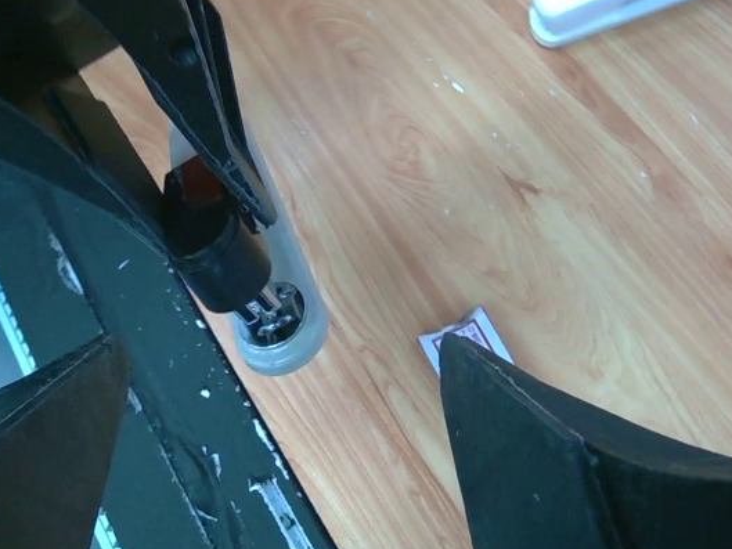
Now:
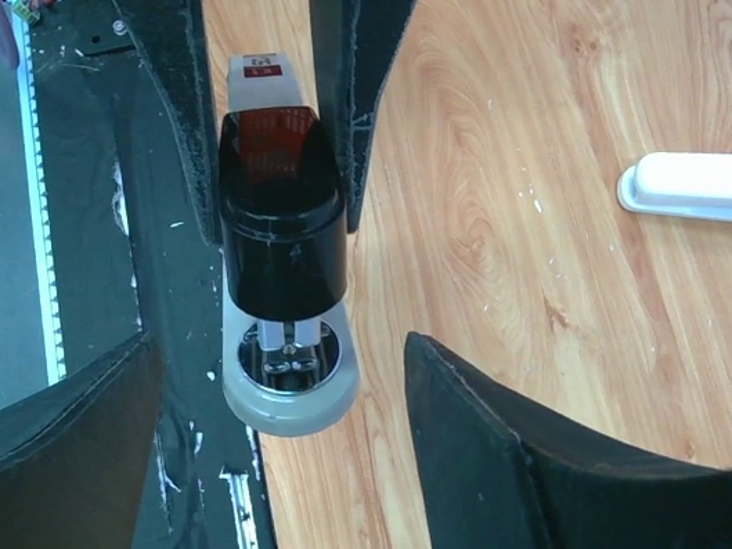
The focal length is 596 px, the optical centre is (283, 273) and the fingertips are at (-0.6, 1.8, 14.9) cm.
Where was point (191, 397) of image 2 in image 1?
[195, 423]
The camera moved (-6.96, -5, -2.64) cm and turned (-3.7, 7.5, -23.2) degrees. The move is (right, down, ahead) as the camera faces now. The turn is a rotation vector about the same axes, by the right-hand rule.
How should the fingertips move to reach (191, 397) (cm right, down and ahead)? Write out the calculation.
In image 1: (195, 423)
Lens distortion: small
With the camera's turn undone = (195, 423) rotated by (3.7, -7.5, 23.2) degrees = (71, 325)
Disparity in x = 71 - 191 = -120 px
Pixels from centre = 71 - 283 = -212 px
Depth = (focal length * move right - pixels from centre * move ahead) / disparity = (596 * (-6.96) - (-212) * (-2.64)) / (-120) = (-4148.16 - 559.68) / (-120) = -4707.84 / (-120) = 39.2 cm
Right of the camera = (x - centre x) * depth / focal length = (191 - 283) * 39.2 / 596 = -6.1 cm
Down from the camera = (y - centre y) * depth / focal length = (397 - 273) * 39.2 / 596 = 8.2 cm
From the fingertips = (right, down, depth) - fingertips = (-6.1, 8.2, 39.2) - (-0.6, 1.8, 14.9) = (-5.5, 6.4, 24.3) cm
If I closed now, would that point be between the fingertips? no
